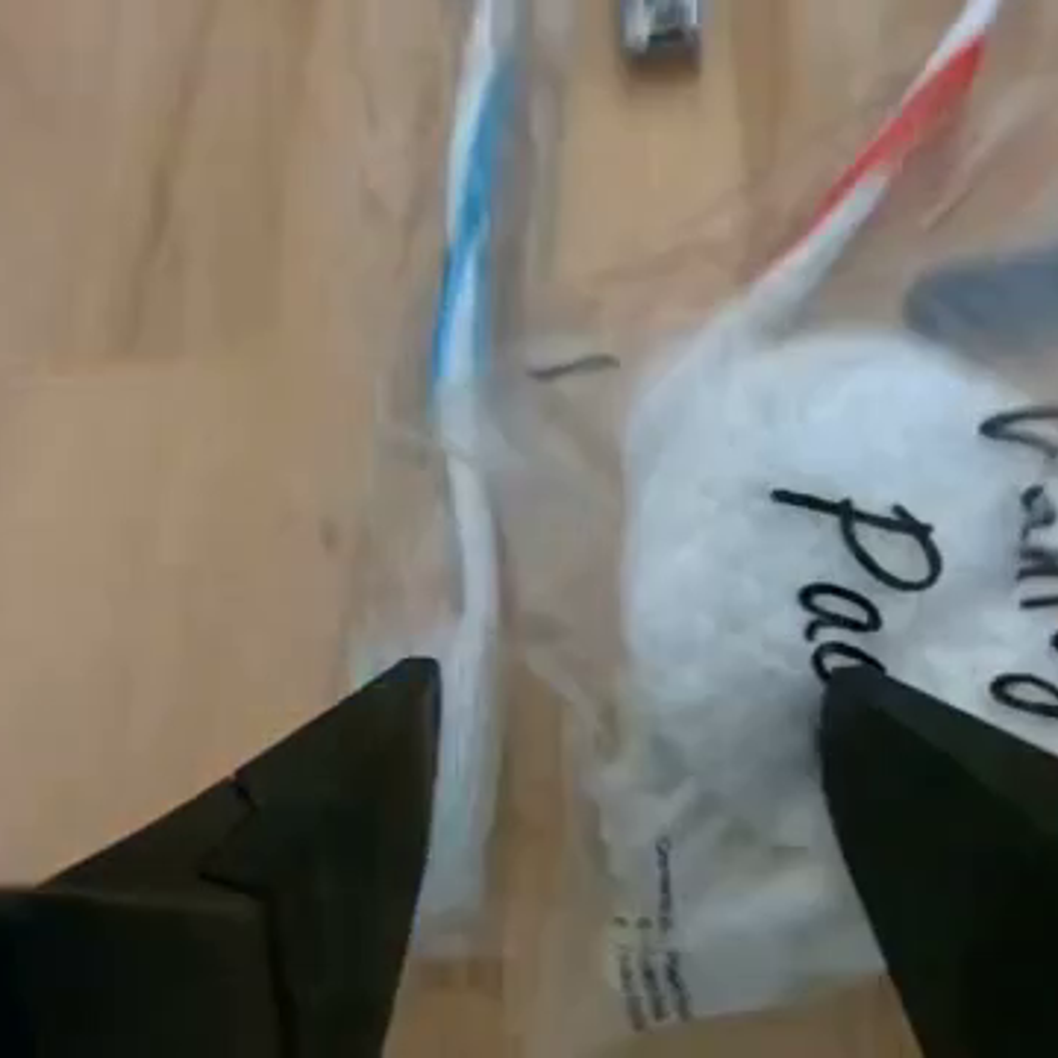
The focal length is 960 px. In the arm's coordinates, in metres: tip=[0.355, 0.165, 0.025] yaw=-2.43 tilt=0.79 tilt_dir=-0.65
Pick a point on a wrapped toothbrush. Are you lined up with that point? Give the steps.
Wrapped toothbrush: pixel (462, 442)
Going straight down, the gripper lands at: (622, 695)
Error right in the picture ≈ -0.027 m
Error up in the picture ≈ 0.048 m
Picture right, in the arm's axes = (cos(yaw), sin(yaw)) = (cos(-2.43), sin(-2.43)) = (-0.757, -0.653)
Picture up, in the arm's axes = (-sin(yaw), cos(yaw)) = (0.653, -0.757)
Move = error right × picture right + error up × picture up = -0.027 × (-0.757, -0.653) + 0.048 × (0.653, -0.757) = (0.052, -0.019) m
Goal = tip + move = (0.355, 0.165) + (0.052, -0.019) = (0.407, 0.146) m
Length of the move = √(0.052² + (-0.019)²) = 0.055 m
Lined up (within 0.02 m)? 0.055 ≥ 0.02, so no
